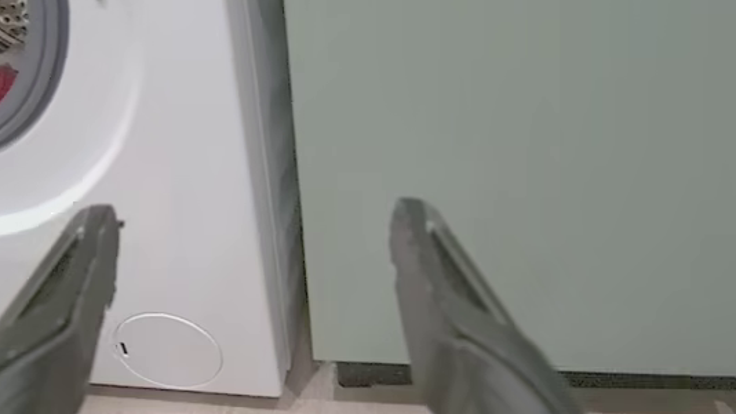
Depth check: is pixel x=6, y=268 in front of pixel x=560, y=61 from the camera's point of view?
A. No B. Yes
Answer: A. No
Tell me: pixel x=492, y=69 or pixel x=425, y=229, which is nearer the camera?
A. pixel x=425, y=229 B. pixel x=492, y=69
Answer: A. pixel x=425, y=229
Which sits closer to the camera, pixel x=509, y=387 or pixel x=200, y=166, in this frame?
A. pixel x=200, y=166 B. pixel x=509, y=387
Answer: B. pixel x=509, y=387
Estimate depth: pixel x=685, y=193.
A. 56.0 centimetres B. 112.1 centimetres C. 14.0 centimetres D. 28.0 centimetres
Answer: A. 56.0 centimetres
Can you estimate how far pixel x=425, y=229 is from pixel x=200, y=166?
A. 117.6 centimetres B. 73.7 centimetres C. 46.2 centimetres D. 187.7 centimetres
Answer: C. 46.2 centimetres
